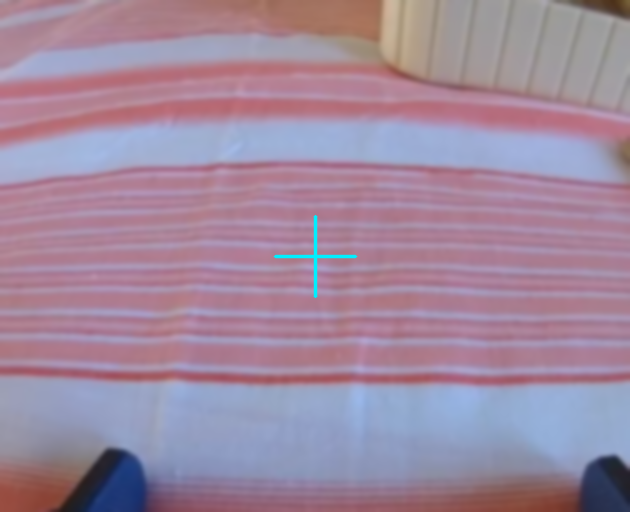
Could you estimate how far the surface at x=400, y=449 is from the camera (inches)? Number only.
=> 4.4
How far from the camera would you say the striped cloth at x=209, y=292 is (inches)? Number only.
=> 5.7
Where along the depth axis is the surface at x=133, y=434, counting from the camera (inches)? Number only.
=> 4.6
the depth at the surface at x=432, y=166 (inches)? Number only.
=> 7.0
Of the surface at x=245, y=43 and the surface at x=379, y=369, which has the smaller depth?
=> surface at x=379, y=369
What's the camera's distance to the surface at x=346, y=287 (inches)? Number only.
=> 5.7
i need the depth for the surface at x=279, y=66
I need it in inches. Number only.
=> 8.9
